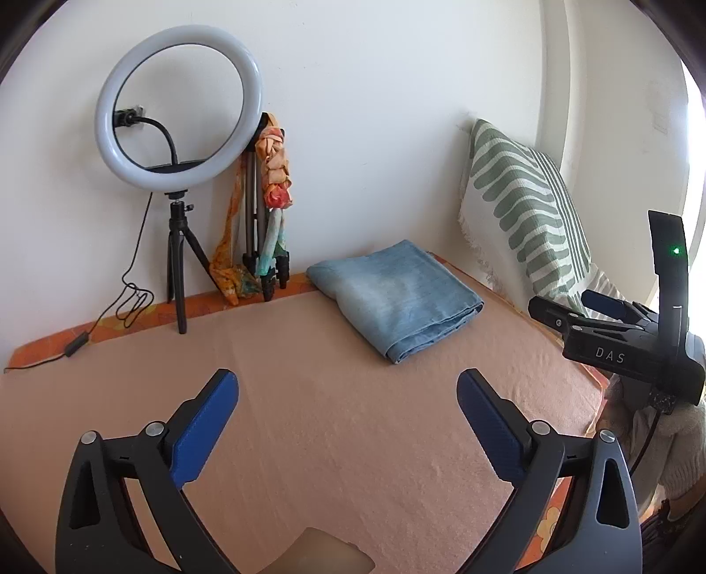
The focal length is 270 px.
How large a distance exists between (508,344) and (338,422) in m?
0.330

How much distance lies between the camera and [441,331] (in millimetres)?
384

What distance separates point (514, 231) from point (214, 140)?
0.619 m

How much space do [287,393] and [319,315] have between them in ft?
0.515

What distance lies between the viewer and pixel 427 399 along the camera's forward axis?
0.316 meters

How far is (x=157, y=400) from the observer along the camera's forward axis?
25.0 cm

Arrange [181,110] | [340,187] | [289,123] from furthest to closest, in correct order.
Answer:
[340,187], [289,123], [181,110]

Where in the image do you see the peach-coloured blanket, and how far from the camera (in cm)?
(309, 420), 27.6 cm

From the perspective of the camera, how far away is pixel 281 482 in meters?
0.208

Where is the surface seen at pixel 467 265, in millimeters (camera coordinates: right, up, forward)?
(350, 85, 746)

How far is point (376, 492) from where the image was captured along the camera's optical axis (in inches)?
8.28

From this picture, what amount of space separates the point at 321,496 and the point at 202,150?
18.45 inches

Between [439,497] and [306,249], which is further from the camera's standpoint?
[306,249]

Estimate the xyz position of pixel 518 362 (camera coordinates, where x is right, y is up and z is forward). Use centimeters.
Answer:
(28.5, -11.5, 38.3)

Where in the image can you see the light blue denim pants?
(395, 293)

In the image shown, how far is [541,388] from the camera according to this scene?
33.5 centimetres

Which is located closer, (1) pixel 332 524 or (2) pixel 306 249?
(1) pixel 332 524

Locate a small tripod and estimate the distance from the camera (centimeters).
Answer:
(176, 247), 32.7 centimeters

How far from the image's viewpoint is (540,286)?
49.2 cm

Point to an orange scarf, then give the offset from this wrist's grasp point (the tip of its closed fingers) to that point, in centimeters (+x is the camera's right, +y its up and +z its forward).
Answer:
(271, 199), offset (-10.3, 16.2, 21.0)

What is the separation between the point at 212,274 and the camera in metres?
0.411
